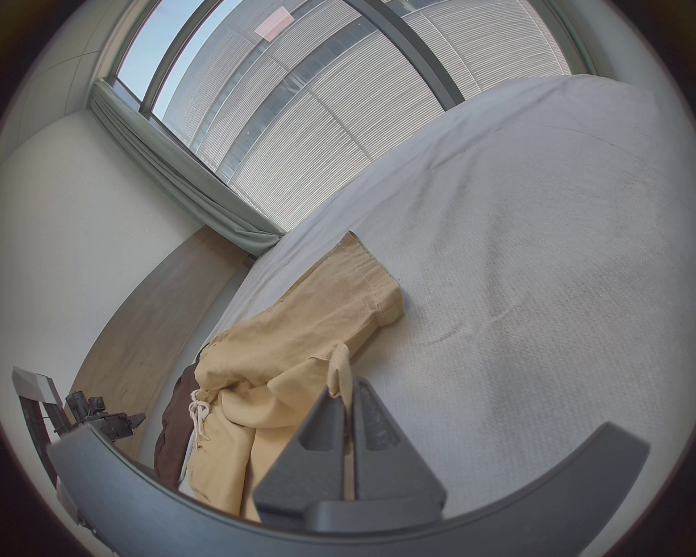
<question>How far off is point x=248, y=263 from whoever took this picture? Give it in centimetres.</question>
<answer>I'd estimate 126.9 cm.</answer>
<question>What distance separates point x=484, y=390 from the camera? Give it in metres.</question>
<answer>The camera is 0.075 m from point x=484, y=390.</answer>
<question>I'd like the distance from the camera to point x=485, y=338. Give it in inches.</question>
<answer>It's roughly 3.6 in from the lens.</answer>
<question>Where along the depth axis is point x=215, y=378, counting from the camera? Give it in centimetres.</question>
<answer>Approximately 21.8 cm.</answer>
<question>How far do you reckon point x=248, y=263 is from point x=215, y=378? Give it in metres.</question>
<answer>The distance is about 1.203 m.</answer>
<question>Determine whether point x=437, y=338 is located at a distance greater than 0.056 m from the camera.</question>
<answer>yes</answer>
